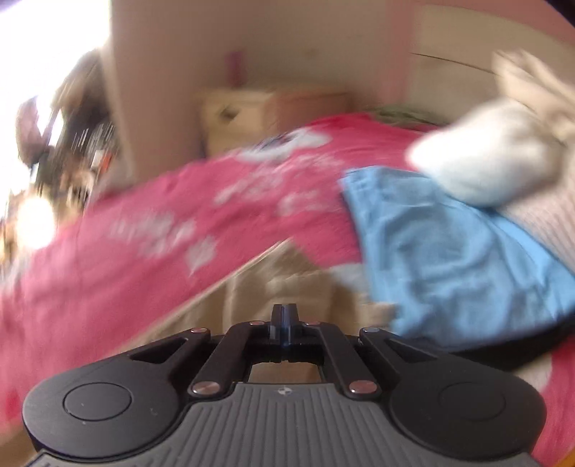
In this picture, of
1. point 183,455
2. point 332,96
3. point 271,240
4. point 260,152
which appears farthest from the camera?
point 332,96

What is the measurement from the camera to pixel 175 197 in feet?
1.123

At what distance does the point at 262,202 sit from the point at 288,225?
5.6cm

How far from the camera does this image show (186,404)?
0.164 ft

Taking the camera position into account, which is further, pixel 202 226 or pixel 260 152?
pixel 260 152

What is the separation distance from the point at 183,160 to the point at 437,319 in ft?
4.536

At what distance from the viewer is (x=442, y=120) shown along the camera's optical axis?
550 millimetres

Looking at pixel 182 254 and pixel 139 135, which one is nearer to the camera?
pixel 182 254

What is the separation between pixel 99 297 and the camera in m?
0.218

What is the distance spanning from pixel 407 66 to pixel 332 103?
1.023 ft

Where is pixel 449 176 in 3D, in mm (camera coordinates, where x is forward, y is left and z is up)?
(296, -213, 93)

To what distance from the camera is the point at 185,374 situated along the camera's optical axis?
0.066 metres

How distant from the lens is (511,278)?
17.2 centimetres

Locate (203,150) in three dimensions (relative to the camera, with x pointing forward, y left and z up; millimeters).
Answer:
(1305, 443, 515)

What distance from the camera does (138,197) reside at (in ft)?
1.157

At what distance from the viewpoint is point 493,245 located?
0.205 metres

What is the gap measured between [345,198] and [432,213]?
0.364 ft

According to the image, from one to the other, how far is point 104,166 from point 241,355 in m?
1.753

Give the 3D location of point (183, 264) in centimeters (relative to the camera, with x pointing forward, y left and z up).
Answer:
(25.1, 10.3, -1.7)

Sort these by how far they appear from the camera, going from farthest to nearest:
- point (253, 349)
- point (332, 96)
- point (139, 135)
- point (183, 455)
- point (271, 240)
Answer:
1. point (139, 135)
2. point (332, 96)
3. point (271, 240)
4. point (253, 349)
5. point (183, 455)

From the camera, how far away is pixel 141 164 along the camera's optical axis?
1.144 m

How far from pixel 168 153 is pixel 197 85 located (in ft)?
1.236

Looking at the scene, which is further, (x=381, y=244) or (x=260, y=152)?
(x=260, y=152)
